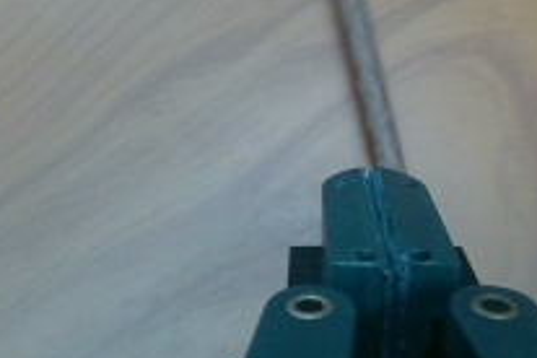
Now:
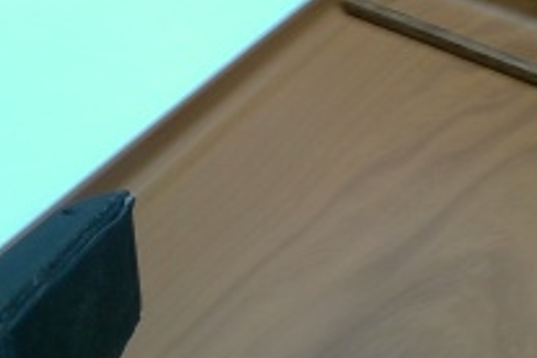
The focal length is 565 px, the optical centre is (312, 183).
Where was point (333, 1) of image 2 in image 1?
out of view
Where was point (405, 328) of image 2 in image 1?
[193, 346]
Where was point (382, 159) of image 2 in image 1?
[207, 49]
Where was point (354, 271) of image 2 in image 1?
[127, 242]
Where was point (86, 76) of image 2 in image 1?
out of view
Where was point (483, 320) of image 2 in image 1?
hidden
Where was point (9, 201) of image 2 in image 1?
out of view
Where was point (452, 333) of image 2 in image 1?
out of view
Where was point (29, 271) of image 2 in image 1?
on the gripper
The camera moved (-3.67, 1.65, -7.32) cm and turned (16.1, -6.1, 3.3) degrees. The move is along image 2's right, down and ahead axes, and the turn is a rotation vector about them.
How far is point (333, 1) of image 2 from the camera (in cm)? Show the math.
In image 1: out of view, so can't triangulate
Depth by eye ≈ 26.5 cm
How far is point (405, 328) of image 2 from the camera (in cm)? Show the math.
In image 1: (193, 346)
Lens distortion: small
Corrected for the turn = (193, 346) rotated by (-16.1, 6.1, -3.3) degrees = (259, 540)
Parallax in y = 540 − 328 = 212 px
Pixels from centre = 540 − 183 = 357 px
Depth = (focal length × move down − pixels from centre × move ahead) ÷ parallax = (565 × 1.65 − 357 × (-7.32)) ÷ 212 = (932.25 − (-2613.24)) ÷ 212 = 3545.49 ÷ 212 = 16.7 cm
